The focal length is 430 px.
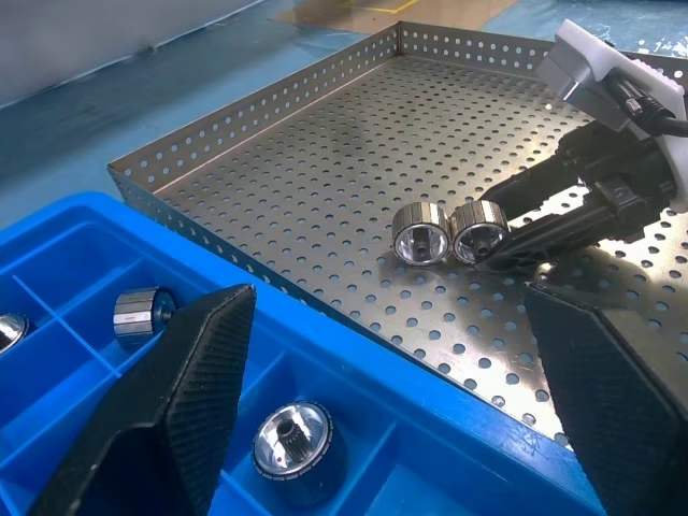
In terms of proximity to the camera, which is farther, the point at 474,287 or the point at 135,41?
the point at 135,41

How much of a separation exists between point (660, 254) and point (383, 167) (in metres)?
0.201

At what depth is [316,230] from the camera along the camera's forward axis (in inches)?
11.64

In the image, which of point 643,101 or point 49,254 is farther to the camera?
point 49,254

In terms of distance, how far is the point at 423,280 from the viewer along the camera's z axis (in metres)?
0.252

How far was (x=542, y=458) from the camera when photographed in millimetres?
121

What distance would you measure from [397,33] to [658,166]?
41.2 cm

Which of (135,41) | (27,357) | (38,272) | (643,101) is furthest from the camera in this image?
(135,41)

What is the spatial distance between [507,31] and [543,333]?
1.933ft

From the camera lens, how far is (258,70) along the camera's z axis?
0.537 metres

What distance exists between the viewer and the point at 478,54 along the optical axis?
1.541 ft

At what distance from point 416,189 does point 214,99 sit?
11.55 inches

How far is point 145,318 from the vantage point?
0.679 ft

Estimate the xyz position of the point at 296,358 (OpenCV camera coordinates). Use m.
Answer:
(-0.021, 0.042, 0.177)

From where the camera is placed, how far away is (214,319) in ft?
0.264

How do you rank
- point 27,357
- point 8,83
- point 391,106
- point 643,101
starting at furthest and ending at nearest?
point 8,83, point 391,106, point 27,357, point 643,101

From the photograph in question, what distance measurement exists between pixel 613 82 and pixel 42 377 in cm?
30.6

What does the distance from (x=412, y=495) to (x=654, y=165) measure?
18.4 centimetres

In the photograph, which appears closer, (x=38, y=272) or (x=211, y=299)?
(x=211, y=299)

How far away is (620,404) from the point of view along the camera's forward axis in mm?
67

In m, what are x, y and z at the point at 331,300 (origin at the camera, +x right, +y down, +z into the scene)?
(-0.008, 0.024, 0.246)

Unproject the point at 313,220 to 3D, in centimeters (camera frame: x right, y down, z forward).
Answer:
(-2.3, -2.8, 30.4)

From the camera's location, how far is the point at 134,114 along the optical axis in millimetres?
475
